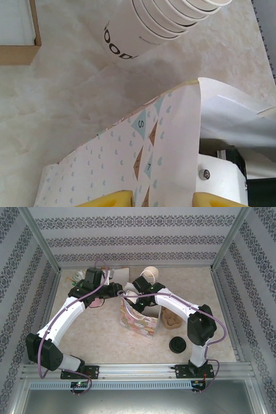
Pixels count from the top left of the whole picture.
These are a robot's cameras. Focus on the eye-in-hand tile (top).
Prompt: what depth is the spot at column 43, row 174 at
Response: The spot at column 43, row 174 sits about 30.1 centimeters away.

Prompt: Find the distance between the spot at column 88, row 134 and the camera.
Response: I'd say 35.1 centimeters.

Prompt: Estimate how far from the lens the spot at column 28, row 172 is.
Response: That's 30.2 centimeters.

